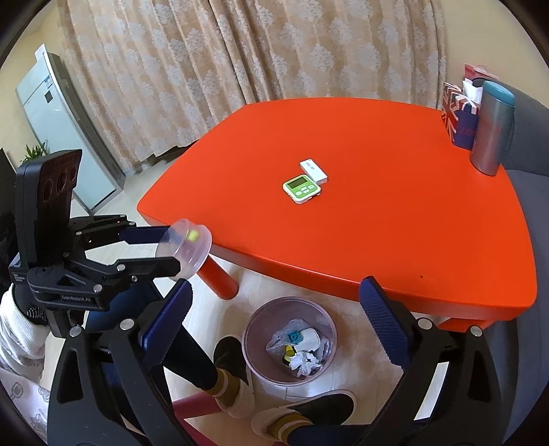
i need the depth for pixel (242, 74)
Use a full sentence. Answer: The z-distance from the camera to pixel (242, 74) is 100 centimetres.
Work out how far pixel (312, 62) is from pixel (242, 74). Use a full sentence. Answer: Pixel (242, 74) lies at a distance from pixel (312, 62) of about 41 centimetres.
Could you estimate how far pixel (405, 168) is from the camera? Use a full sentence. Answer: Along the camera's viewing axis, pixel (405, 168) is 27 centimetres out.
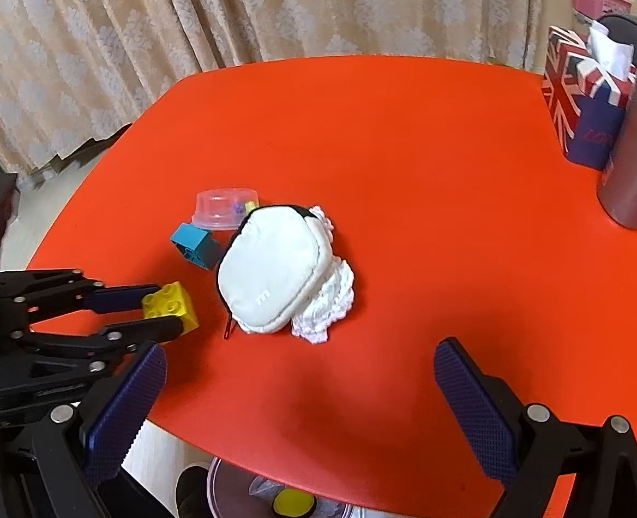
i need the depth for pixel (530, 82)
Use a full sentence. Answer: The z-distance from the camera to pixel (530, 82) is 35 centimetres.
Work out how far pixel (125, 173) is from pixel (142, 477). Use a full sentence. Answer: Pixel (142, 477) lies at a distance from pixel (125, 173) of about 67 centimetres.
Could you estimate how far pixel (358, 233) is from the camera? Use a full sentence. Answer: Along the camera's viewing axis, pixel (358, 233) is 26 centimetres out.
